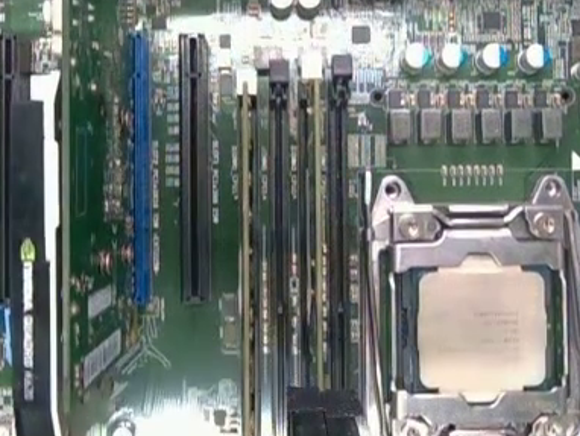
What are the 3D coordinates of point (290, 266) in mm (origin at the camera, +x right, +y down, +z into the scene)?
(0, 16, 207)

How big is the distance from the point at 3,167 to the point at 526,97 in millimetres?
180

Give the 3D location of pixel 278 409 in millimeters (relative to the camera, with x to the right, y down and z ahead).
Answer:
(-4, 64, 206)

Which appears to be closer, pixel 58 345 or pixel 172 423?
pixel 58 345

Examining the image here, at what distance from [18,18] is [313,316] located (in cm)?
14.5

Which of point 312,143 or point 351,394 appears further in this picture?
point 312,143

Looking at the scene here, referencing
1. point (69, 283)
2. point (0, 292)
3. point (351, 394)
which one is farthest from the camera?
point (0, 292)

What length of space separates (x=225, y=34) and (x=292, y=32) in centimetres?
2.3

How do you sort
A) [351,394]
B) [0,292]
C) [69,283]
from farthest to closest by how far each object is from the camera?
[0,292]
[351,394]
[69,283]

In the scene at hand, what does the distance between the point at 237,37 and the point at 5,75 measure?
0.078 metres

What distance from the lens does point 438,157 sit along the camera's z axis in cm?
20.9

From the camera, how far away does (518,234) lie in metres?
0.207

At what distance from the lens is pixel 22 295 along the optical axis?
0.138 m

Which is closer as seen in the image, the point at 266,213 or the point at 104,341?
the point at 104,341

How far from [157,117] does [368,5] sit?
8.3 centimetres

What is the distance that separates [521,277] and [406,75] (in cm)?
7.9

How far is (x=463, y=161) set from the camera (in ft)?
0.685

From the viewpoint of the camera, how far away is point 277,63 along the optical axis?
0.617 ft

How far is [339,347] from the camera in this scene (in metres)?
0.208

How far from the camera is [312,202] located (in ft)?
0.677

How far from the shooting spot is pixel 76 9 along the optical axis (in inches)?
5.44

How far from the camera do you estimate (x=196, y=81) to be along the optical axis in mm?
199

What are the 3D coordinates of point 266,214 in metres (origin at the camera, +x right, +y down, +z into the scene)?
(-0.008, -0.001, 0.206)
